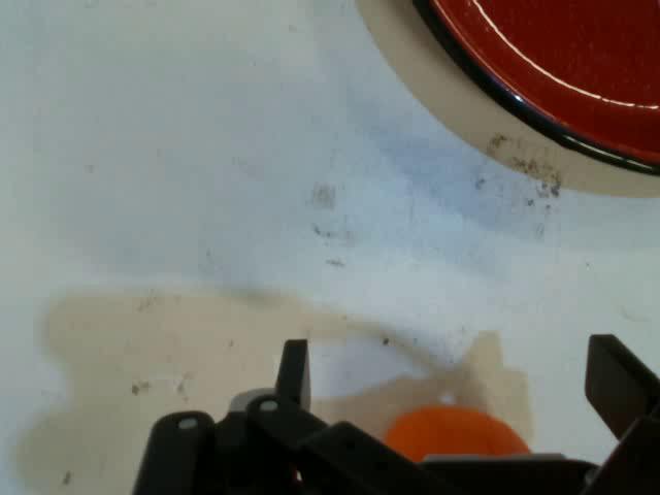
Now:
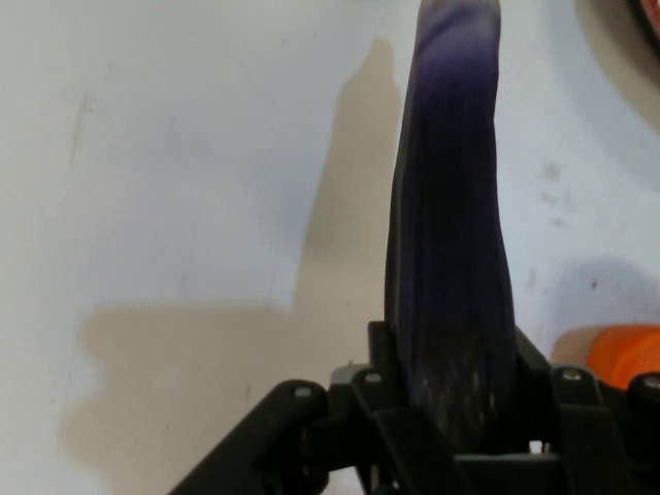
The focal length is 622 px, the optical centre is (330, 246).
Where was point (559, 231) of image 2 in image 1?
[338, 274]
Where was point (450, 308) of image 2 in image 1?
out of view
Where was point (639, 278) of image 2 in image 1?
[442, 327]
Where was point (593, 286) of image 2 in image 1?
[384, 342]
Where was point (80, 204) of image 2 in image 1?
out of view
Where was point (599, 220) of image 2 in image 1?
[388, 256]
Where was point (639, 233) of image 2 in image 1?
[439, 269]
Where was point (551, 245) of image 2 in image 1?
[329, 293]
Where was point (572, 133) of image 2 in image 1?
[348, 146]
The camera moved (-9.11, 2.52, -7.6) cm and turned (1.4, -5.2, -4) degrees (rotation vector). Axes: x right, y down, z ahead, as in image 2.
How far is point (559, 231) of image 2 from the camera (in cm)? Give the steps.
Match in image 1: (338, 274)
Lens distortion: small
With the camera's turn undone = (338, 274) rotated by (-1.4, 5.2, 4) degrees = (392, 292)
Disparity in x = 392 - 559 = -167 px
Pixels from centre = 392 - 330 = 62 px
Depth = (focal length * move right - pixels from centre * move ahead) / disparity = (622 * (-9.11) - 62 * (-7.6)) / (-167) = (-5666.42 - (-471.2)) / (-167) = -5195.22 / (-167) = 31.1 cm
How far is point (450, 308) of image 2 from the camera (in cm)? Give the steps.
Match in image 1: out of view, so can't triangulate
Estimated depth ≈ 15.5 cm
